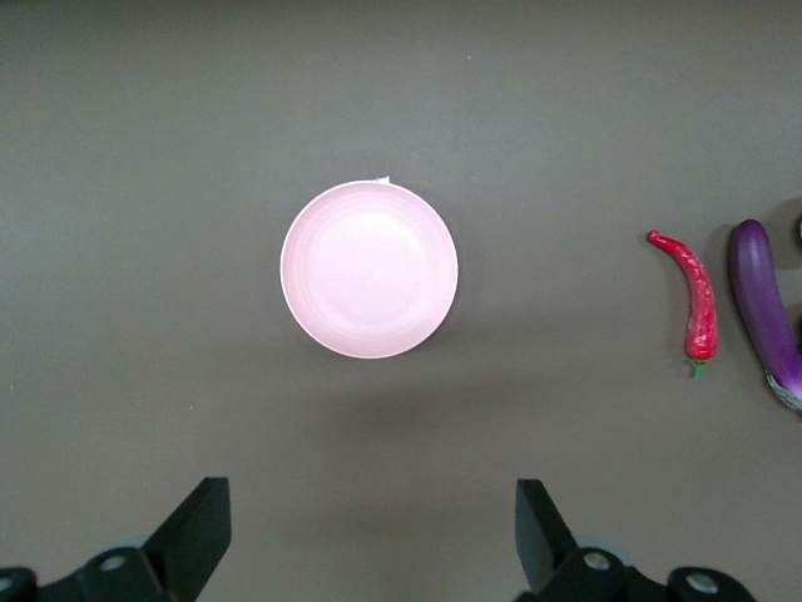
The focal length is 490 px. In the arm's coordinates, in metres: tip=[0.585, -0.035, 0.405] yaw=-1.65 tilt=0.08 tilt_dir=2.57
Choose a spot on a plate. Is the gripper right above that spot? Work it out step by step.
Plate: pixel (369, 253)
Going straight down, the gripper lands at: (409, 305)
Offset right in the picture ≈ -0.045 m
Offset up in the picture ≈ 0.060 m
Picture right, in the arm's axes = (cos(yaw), sin(yaw)) = (cos(-1.65), sin(-1.65)) = (-0.079, -0.997)
Picture up, in the arm's axes = (-sin(yaw), cos(yaw)) = (0.997, -0.079)
Move = offset right · picture right + offset up · picture up = -0.045 · (-0.079, -0.997) + 0.060 · (0.997, -0.079) = (0.063, 0.040) m
Goal = tip + move = (0.585, -0.035) + (0.063, 0.040) = (0.648, 0.005) m
Length of the move = √(0.063² + 0.040²) = 0.075 m
Lined up (within 0.02 m)? 0.075 ≥ 0.02, so no
